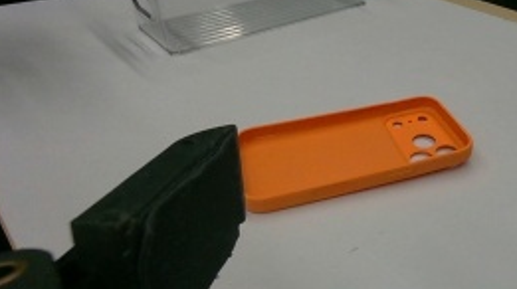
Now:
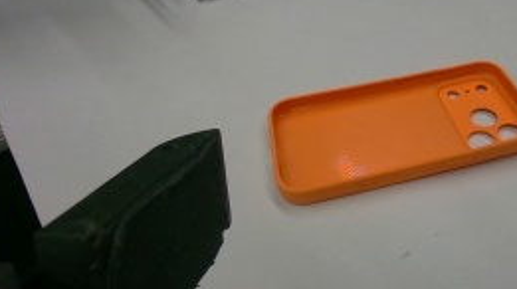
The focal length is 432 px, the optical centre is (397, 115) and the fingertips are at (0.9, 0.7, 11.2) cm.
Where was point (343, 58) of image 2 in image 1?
[301, 97]
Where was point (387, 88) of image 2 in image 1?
[339, 118]
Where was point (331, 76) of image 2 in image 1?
[290, 111]
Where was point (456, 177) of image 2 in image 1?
[399, 187]
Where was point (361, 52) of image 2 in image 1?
[317, 93]
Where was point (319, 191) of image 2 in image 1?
[278, 198]
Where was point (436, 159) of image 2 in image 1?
[382, 171]
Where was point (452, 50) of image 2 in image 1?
[398, 90]
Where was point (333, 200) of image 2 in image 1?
[289, 209]
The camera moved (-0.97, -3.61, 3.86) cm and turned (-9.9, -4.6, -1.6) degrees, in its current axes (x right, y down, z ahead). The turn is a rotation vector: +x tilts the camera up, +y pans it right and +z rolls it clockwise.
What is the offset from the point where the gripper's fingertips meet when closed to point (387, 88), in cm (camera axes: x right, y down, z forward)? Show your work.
In image 1: (339, 118)
Lens distortion: small
With the camera's turn undone = (339, 118) rotated by (9.9, 4.6, 1.6) degrees = (375, 42)
Parallax in y = 42 - 88 = -46 px
Pixels from centre = 42 - 115 = -73 px
Depth = (focal length * move down - pixels from centre * move ahead) / parallax = (432 * (-3.61) - (-73) * 3.86) / (-46) = (-1559.52 - (-281.78)) / (-46) = -1277.74 / (-46) = 27.8 cm
Right of the camera = (x - centre x) * depth / focal length = (387 - 397) * 27.8 / 432 = -0.6 cm
Down from the camera = (y - centre y) * depth / focal length = (88 - 115) * 27.8 / 432 = -1.7 cm
Offset = (right, down, depth) - fingertips = (-0.6, -1.7, 27.8) - (0.9, 0.7, 11.2) = (-1.5, -2.4, 16.6) cm
Would the fingertips close on that exact spot? no
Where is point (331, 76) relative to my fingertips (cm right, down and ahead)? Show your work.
In image 1: (290, 111)
Lens distortion: small
With the camera's turn undone = (290, 111) rotated by (9.9, 4.6, 1.6) degrees = (326, 34)
Parallax in y = 34 - 76 = -42 px
Pixels from centre = 34 - 115 = -81 px
Depth = (focal length * move down - pixels from centre * move ahead) / parallax = (432 * (-3.61) - (-81) * 3.86) / (-42) = (-1559.52 - (-312.66)) / (-42) = -1246.86 / (-42) = 29.7 cm
Right of the camera = (x - centre x) * depth / focal length = (331 - 397) * 29.7 / 432 = -4.5 cm
Down from the camera = (y - centre y) * depth / focal length = (76 - 115) * 29.7 / 432 = -2.7 cm
Offset = (right, down, depth) - fingertips = (-4.5, -2.7, 29.7) - (0.9, 0.7, 11.2) = (-5.4, -3.4, 18.5) cm
Would the fingertips close on that exact spot? no
